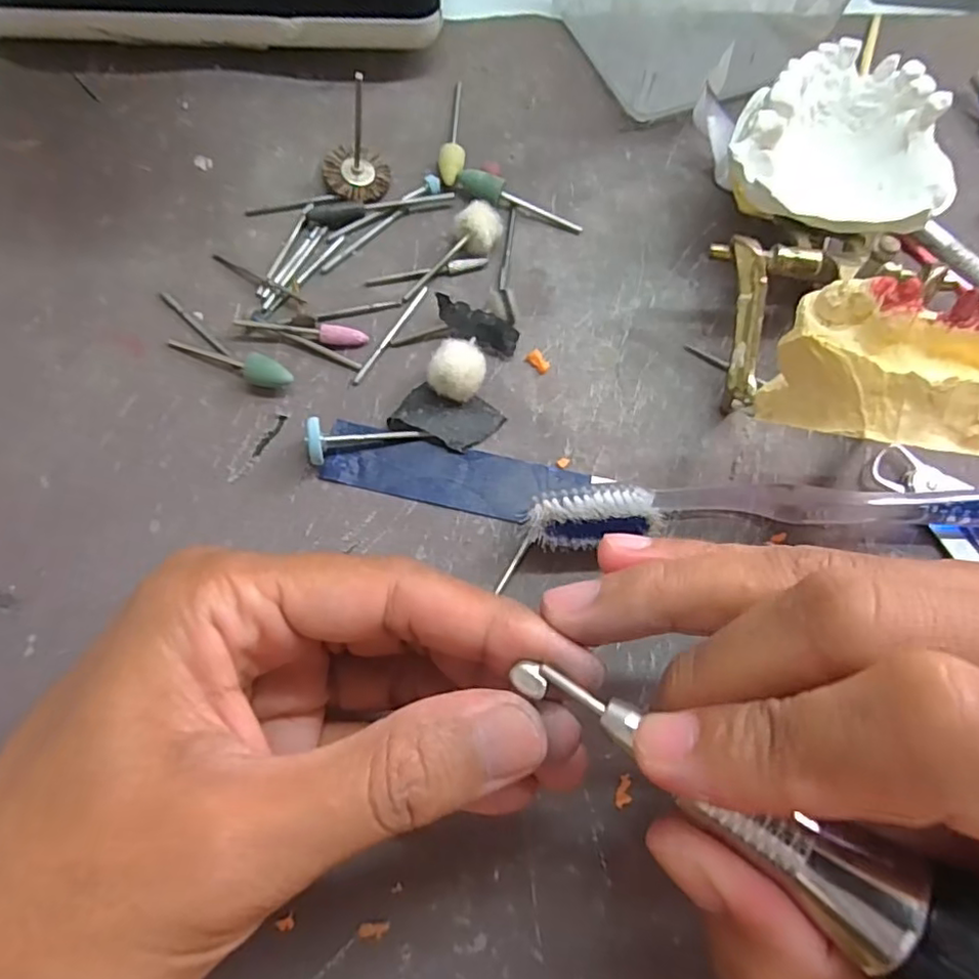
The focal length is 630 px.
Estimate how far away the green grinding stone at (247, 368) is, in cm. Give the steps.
Opposite edges: (169, 340), (288, 386)
True size ≈ 4.2 cm
Size in pixels = √((288 - 169)² + (386 - 340)²) = 128 px
Depth = focal length · true size / size in pixels = 630 · 4.2 / 128 = 20.7 cm
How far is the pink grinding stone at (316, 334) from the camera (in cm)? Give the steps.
Opposite edges: (239, 319), (368, 342)
True size ≈ 4.4 cm
Size in pixels = √((368 - 239)² + (342 - 319)²) = 131 px
Depth = focal length · true size / size in pixels = 630 · 4.4 / 131 = 21.2 cm
